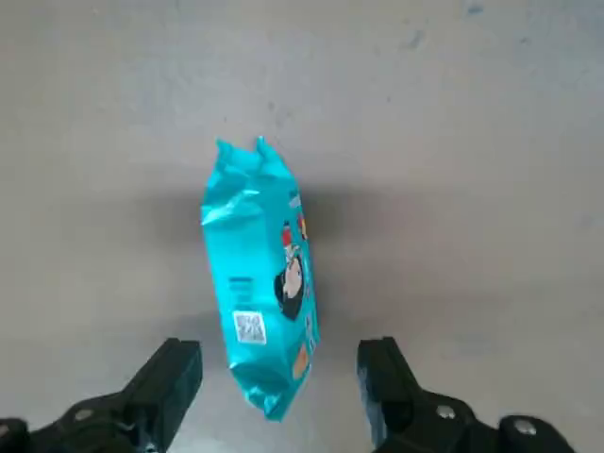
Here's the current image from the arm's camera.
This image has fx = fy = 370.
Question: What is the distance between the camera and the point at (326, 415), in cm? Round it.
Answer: approximately 23 centimetres

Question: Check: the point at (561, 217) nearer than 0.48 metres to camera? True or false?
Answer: true

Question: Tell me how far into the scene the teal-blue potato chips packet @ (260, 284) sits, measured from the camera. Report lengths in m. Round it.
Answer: approximately 0.16 metres

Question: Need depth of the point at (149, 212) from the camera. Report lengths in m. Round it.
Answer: approximately 0.19 metres

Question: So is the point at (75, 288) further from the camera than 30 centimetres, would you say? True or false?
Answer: false

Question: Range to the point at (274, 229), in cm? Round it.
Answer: approximately 16 centimetres

